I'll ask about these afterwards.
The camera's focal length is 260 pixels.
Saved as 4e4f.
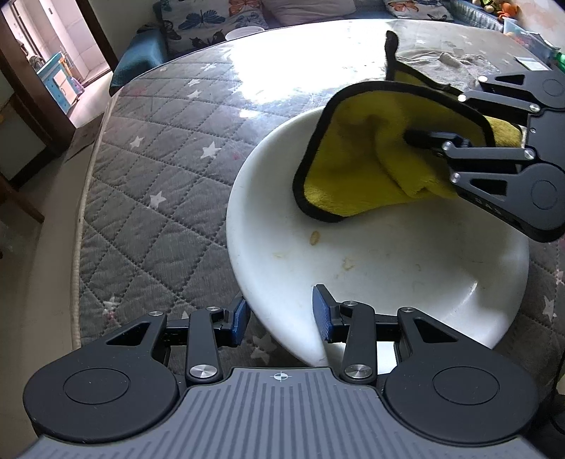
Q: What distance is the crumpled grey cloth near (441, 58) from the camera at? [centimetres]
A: 32.4 centimeters
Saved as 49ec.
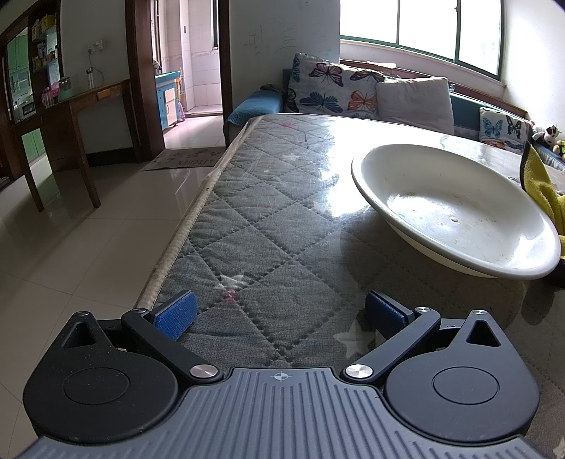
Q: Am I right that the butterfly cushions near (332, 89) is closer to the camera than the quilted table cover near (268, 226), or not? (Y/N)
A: N
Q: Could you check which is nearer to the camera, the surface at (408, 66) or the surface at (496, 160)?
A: the surface at (496, 160)
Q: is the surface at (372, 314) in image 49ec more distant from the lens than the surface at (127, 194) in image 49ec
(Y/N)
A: N
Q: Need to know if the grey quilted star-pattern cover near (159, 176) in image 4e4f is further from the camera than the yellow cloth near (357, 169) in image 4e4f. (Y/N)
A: Y
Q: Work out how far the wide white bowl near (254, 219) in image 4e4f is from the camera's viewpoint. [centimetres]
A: 17.1 centimeters
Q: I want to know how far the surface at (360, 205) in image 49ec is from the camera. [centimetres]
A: 24.7 centimeters
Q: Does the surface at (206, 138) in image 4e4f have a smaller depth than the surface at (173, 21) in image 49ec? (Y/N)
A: Y
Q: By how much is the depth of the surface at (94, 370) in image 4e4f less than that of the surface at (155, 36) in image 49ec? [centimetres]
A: 248.8 centimeters
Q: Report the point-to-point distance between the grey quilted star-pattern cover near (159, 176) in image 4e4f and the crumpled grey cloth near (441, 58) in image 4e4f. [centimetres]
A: 48.4 centimeters
